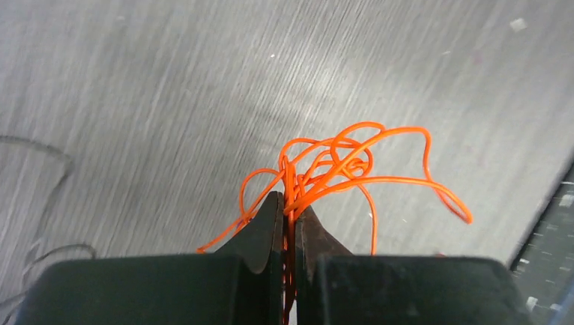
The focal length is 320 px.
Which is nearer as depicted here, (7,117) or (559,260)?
(7,117)

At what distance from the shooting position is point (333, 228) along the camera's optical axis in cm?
22.0

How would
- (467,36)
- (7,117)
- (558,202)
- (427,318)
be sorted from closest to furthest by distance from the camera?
1. (427,318)
2. (7,117)
3. (467,36)
4. (558,202)

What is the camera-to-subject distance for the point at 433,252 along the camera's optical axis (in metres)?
0.236

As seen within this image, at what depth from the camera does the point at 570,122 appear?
0.230 metres

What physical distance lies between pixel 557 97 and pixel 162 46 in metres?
0.267

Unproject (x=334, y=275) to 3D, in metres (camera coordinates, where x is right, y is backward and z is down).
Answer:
(0.006, -0.040, 0.014)

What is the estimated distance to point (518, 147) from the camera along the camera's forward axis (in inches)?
8.98

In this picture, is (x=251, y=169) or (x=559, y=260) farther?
(x=559, y=260)

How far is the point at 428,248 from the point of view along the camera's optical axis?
0.768ft

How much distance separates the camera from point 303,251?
0.082 metres

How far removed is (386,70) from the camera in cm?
20.2

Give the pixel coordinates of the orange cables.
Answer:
[339, 164]

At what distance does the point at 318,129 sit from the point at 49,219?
16.7 centimetres

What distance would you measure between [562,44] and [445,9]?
0.307 feet

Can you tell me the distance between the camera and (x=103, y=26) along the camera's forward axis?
174 millimetres

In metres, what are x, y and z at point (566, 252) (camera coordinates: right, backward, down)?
(0.228, -0.253, 0.074)

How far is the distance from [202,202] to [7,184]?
0.106 m
